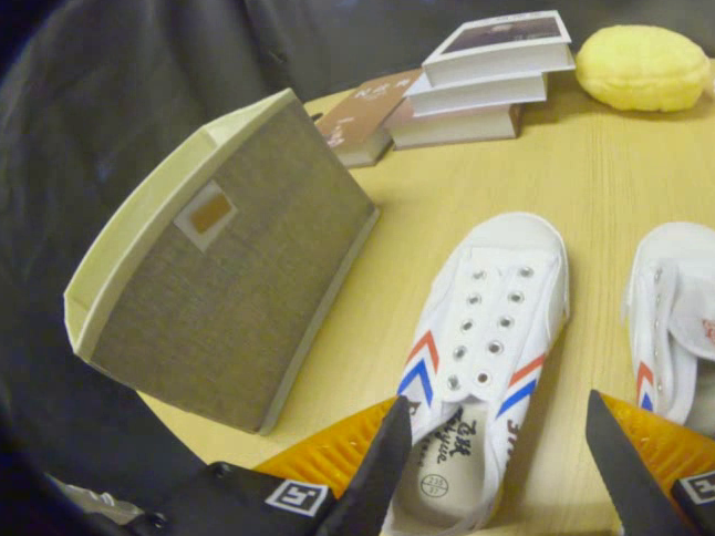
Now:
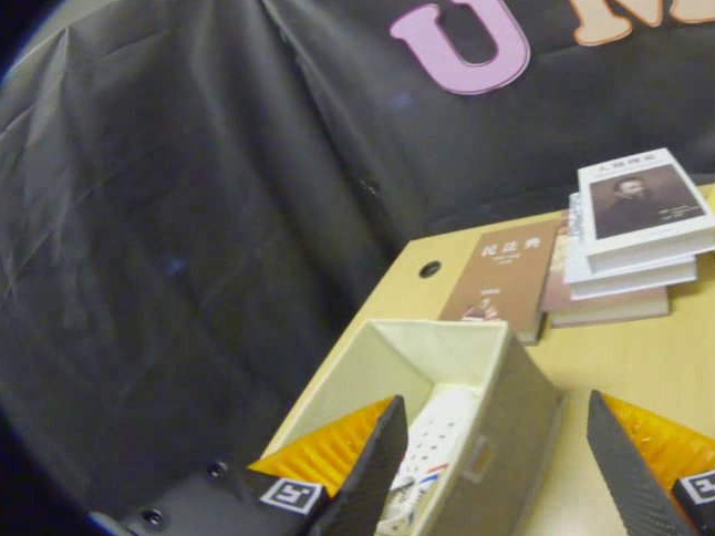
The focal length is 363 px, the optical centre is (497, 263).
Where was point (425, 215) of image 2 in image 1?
[324, 80]
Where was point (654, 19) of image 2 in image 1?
out of view
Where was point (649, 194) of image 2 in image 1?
[514, 30]
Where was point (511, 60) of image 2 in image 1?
out of view
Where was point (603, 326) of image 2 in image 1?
[442, 149]
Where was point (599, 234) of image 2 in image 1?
[446, 51]
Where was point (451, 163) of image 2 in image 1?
[355, 35]
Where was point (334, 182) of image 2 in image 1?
[243, 56]
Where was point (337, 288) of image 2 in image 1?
hidden
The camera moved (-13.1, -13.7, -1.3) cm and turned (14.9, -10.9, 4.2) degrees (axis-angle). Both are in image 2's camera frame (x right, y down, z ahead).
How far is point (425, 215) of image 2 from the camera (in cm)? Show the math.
Same point in image 1: (324, 80)
Lens distortion: too large to triangulate
Depth by eye ≈ 106.5 cm
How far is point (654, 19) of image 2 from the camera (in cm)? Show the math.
Same point in image 1: out of view, so can't triangulate
Depth by eye ≈ 49.9 cm
